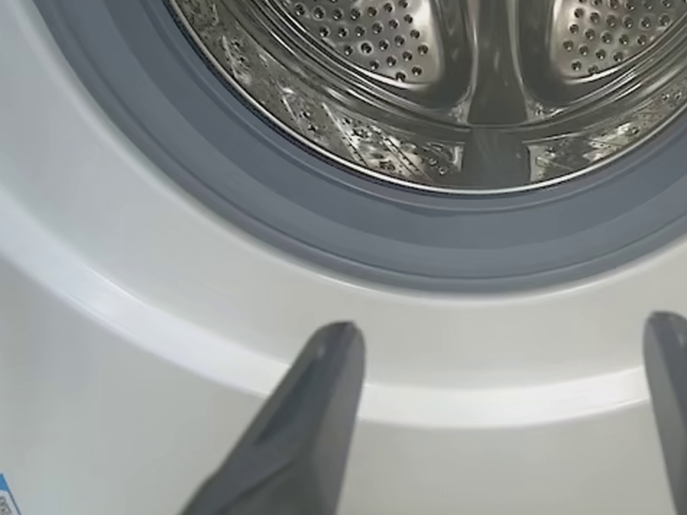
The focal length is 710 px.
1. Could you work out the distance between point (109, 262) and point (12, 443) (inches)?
5.4 in
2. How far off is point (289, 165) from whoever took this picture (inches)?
13.1 in
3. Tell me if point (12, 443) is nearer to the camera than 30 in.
yes
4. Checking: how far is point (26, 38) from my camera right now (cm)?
28.5 cm
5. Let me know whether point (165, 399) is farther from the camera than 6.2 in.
yes
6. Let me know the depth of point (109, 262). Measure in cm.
35.0 cm
